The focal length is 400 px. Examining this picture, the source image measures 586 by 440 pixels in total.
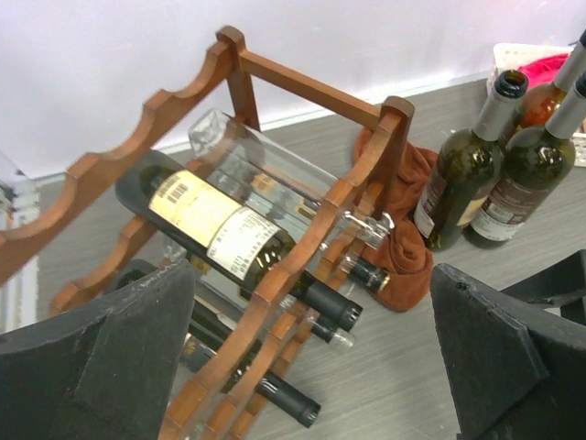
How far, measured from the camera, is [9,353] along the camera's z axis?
6.6 centimetres

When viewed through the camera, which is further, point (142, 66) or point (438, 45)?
point (438, 45)

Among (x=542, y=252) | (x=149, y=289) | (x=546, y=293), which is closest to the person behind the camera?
(x=149, y=289)

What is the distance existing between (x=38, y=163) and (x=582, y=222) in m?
0.891

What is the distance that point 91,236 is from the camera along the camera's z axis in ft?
2.055

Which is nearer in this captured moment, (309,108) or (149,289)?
(149,289)

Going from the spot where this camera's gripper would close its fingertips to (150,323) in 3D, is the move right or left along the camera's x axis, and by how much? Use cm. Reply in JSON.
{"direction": "left", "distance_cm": 4.7}

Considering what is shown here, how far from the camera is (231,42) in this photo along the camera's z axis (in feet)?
1.409

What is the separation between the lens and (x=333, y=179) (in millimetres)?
448

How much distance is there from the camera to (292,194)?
0.453 metres

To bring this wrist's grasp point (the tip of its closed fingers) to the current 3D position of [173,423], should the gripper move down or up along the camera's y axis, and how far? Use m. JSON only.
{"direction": "down", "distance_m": 0.108}

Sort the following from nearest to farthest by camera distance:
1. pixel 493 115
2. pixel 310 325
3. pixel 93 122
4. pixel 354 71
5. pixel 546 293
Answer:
pixel 546 293 → pixel 493 115 → pixel 310 325 → pixel 93 122 → pixel 354 71

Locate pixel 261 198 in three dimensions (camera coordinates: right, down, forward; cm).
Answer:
(-3.8, -2.6, 48.7)

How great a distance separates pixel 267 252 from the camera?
15.77 inches

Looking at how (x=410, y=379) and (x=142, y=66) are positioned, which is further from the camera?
(x=142, y=66)

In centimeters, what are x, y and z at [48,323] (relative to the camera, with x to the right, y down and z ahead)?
(-5.5, 2.3, 9.2)

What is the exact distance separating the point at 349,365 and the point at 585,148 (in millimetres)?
507

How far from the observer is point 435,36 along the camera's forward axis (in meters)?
0.683

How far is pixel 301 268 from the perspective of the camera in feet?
1.045

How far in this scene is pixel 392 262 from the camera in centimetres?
54.2

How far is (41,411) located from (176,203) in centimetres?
35.1

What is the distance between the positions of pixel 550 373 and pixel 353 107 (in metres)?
0.360

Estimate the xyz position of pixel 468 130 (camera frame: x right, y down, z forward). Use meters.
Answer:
(0.193, -0.098, 0.422)

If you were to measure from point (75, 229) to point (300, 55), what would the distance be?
450 millimetres

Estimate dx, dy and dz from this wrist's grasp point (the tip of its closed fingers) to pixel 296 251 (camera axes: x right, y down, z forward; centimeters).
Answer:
(-0.4, 0.7, 17.6)

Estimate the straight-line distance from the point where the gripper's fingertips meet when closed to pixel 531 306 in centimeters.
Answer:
7.6

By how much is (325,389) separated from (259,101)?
47.6 cm
